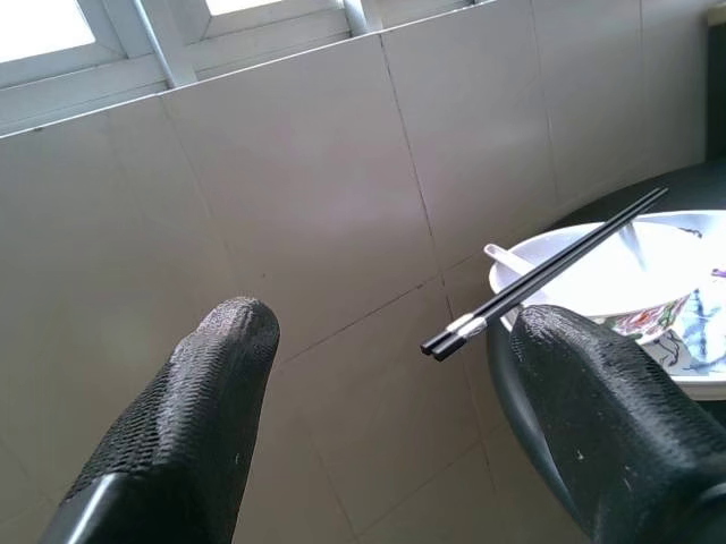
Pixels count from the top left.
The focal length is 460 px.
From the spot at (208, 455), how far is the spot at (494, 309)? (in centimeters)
24.2
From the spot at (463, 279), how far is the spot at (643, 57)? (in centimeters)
40.5
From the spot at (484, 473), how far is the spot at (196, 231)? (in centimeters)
50.6
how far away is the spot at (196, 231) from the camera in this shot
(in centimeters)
35.6
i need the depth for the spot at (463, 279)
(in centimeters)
52.5
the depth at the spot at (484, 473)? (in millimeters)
630
